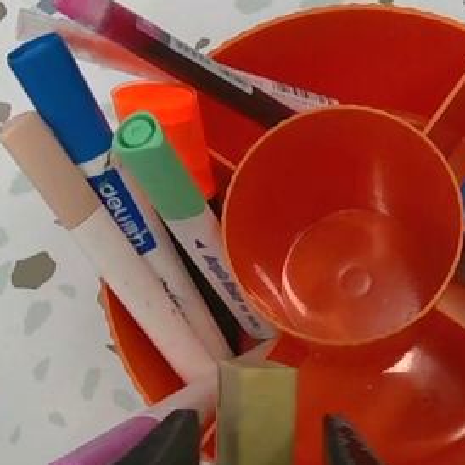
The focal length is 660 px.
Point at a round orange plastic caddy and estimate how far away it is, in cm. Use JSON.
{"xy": [448, 372], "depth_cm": 24.6}
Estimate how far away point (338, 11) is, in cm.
20.0
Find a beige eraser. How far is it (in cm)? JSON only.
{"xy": [257, 392], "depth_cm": 13.2}
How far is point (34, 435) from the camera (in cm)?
28.6
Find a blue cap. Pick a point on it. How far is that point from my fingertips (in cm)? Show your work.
Where the fingertips would meet: at (259, 427), depth ≈ 14.8 cm
Blue cap: at (44, 70), depth ≈ 16.6 cm
Ahead = object depth - fingertip depth = 16.6 - 14.8 = 1.8 cm
Right of the fingertips ≈ -5.5 cm
Down from the fingertips ≈ -8.7 cm
Straight-line distance = sqrt(ahead^2 + right^2 + down^2) = sqrt(1.8^2 + (-5.5)^2 + (-8.7)^2) = 10.4 cm
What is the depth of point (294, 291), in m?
0.255
